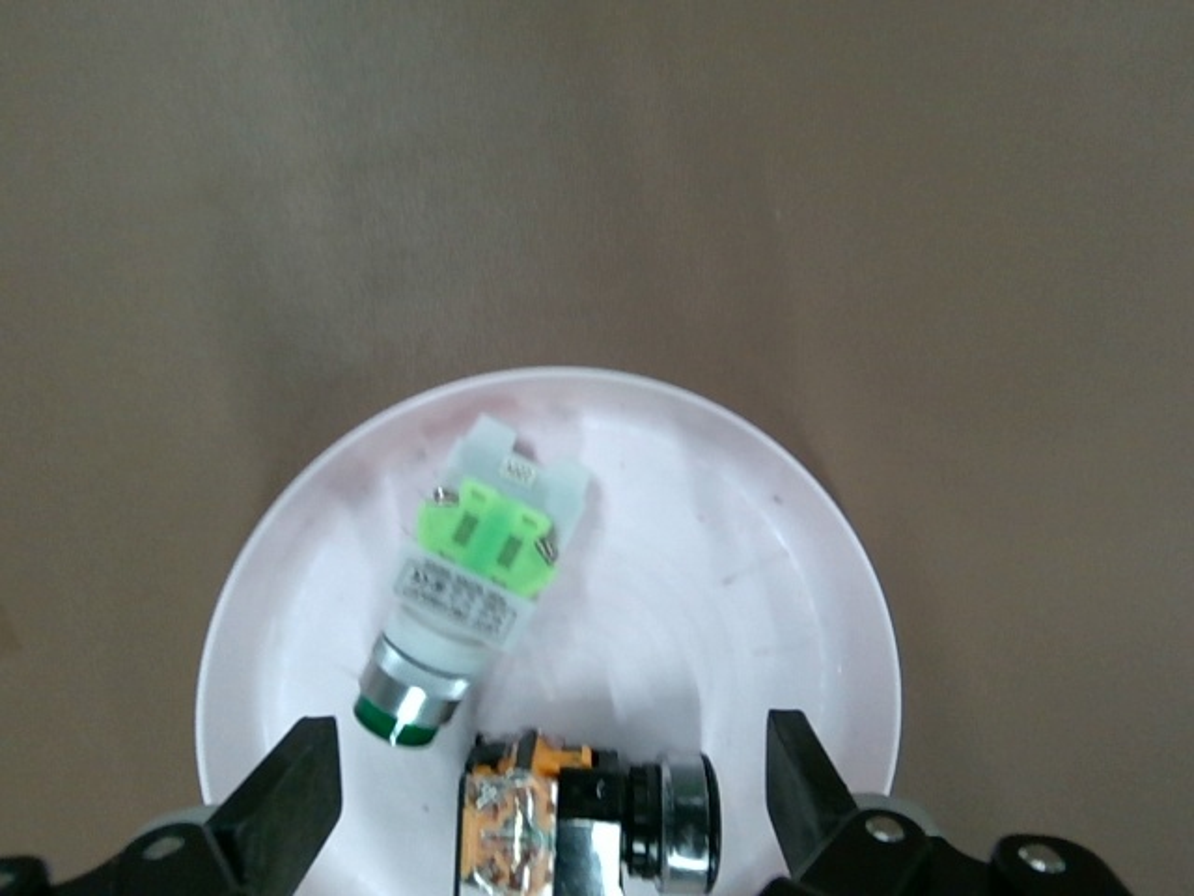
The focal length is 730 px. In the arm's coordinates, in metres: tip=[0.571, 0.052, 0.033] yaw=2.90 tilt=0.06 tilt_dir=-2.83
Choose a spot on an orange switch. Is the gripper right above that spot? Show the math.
Orange switch: at (579, 831)
Spot straight below the gripper: (558, 665)
Error right in the image ≈ 0.004 m
Error up in the image ≈ -0.033 m
Image right, in the arm's axes = (cos(yaw), sin(yaw)) = (cos(2.90), sin(2.90)) = (-0.971, 0.239)
Image up, in the arm's axes = (-sin(yaw), cos(yaw)) = (-0.239, -0.971)
Move = error right × image right + error up × image up = 0.004 × (-0.971, 0.239) + (-0.033) × (-0.239, -0.971) = (0.004, 0.033) m
Goal = tip + move = (0.571, 0.052) + (0.004, 0.033) = (0.575, 0.085) m
Distance to move = √(0.004² + 0.033²) = 0.033 m
Lined up (within 0.02 m)? 0.033 ≥ 0.02, so no
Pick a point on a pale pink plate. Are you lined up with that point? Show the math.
Pale pink plate: at (747, 486)
Spot straight below the gripper: (558, 665)
Error right in the image ≈ 0.054 m
Error up in the image ≈ 0.050 m
Image right, in the arm's axes = (cos(yaw), sin(yaw)) = (cos(2.90), sin(2.90)) = (-0.971, 0.239)
Image up, in the arm's axes = (-sin(yaw), cos(yaw)) = (-0.239, -0.971)
Move = error right × image right + error up × image up = 0.054 × (-0.971, 0.239) + 0.050 × (-0.239, -0.971) = (-0.064, -0.036) m
Goal = tip + move = (0.571, 0.052) + (-0.064, -0.036) = (0.507, 0.016) m
Distance to move = √((-0.064)² + (-0.036)²) = 0.073 m
Lined up (within 0.02 m)? 0.073 ≥ 0.02, so no
